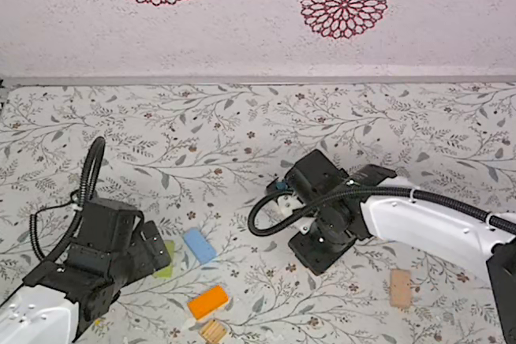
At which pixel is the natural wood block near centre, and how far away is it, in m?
(213, 332), 0.884 m
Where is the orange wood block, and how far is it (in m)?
(201, 305), 0.926 m
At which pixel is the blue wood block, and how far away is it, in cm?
(202, 248), 98.3 cm
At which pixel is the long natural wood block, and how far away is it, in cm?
(400, 278), 94.8 cm
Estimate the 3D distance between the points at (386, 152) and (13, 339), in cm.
77.8
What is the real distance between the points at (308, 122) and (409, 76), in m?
0.271
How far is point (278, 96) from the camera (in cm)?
121.7
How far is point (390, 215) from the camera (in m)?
0.641
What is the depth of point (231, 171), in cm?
109.7
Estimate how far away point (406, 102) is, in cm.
120.9
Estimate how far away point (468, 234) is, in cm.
55.6
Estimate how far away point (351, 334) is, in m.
0.897
